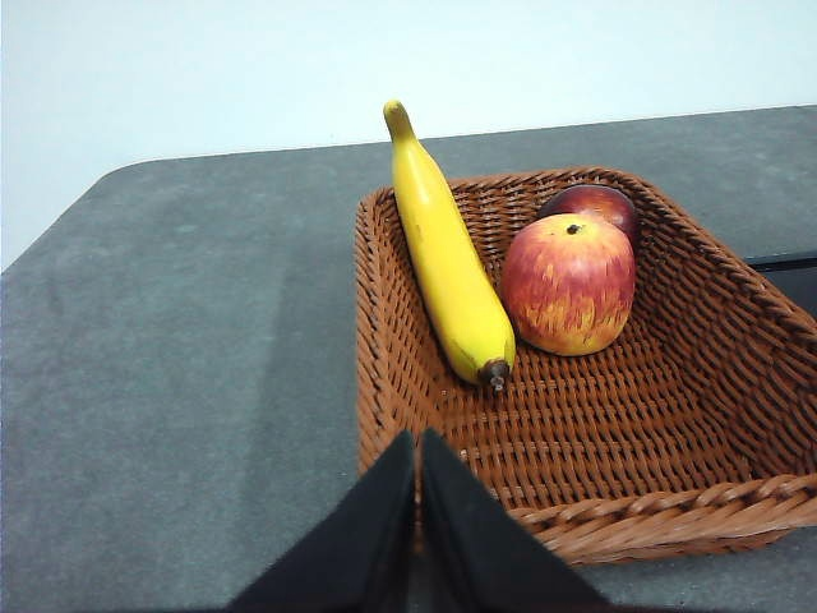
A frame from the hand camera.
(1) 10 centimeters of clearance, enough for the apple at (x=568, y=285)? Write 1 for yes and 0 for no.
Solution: 1
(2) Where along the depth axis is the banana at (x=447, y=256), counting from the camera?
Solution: About 32.6 centimeters from the camera.
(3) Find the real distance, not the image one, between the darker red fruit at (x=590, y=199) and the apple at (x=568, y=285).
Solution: About 8.2 centimeters.
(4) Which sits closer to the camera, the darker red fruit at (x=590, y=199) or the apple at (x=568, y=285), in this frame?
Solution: That would be the apple.
